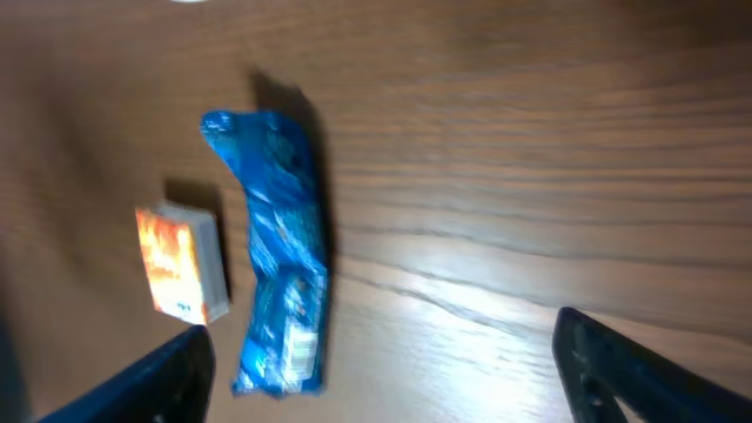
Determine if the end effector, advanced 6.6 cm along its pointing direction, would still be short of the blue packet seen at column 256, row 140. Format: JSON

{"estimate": true}

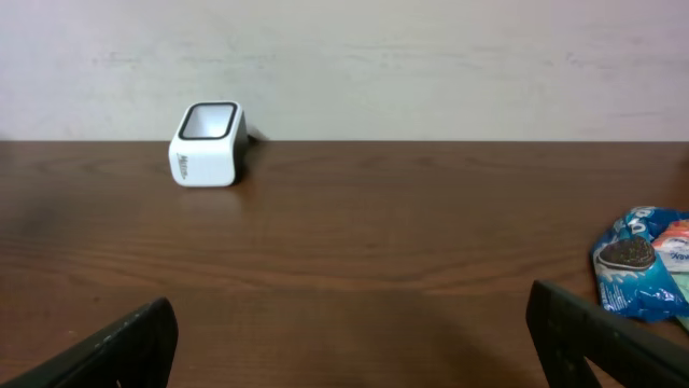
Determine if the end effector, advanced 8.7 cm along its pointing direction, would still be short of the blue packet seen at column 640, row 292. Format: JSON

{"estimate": true}

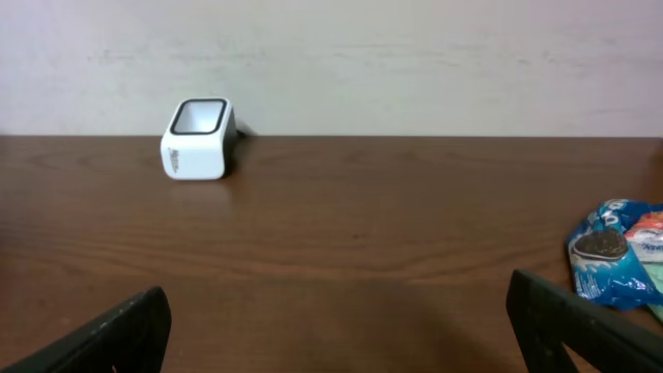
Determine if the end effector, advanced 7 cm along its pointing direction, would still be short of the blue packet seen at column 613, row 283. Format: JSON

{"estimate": true}

